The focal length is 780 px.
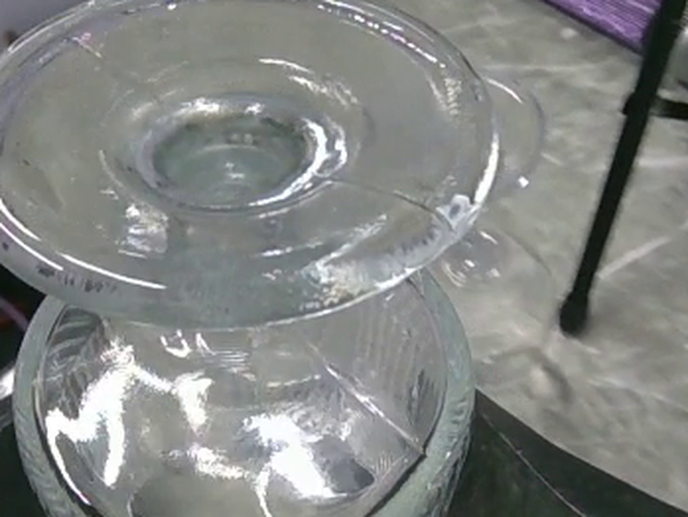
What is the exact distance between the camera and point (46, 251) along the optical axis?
0.082m

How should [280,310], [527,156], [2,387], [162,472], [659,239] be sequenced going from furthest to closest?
[2,387] > [527,156] > [659,239] > [162,472] > [280,310]

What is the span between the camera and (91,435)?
0.335 ft

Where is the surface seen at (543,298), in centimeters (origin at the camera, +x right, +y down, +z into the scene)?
(12.9, 2.7, 51.8)

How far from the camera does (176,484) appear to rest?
98mm

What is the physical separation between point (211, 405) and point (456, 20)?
0.587 metres

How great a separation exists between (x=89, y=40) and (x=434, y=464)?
72mm

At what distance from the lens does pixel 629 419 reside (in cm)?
47.0

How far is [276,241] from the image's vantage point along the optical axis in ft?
0.273

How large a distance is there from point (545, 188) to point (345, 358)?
1.549 ft

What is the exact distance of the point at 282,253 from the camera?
0.082 meters

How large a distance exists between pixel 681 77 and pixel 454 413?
50.7cm

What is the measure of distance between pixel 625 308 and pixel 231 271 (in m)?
0.461

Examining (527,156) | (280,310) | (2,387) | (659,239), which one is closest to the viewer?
(280,310)

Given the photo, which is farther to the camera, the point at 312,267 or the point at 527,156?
the point at 527,156

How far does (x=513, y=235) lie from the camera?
21.43 inches

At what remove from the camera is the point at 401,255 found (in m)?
0.083

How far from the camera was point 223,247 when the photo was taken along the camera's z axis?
0.082m

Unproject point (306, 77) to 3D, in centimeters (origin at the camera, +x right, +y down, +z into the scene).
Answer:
(-0.5, -2.2, 9.8)

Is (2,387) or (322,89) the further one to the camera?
(2,387)

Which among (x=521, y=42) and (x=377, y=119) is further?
(x=521, y=42)

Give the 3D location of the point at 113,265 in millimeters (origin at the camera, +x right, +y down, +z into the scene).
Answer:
(-24, 1, 81)

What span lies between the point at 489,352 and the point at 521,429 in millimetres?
407
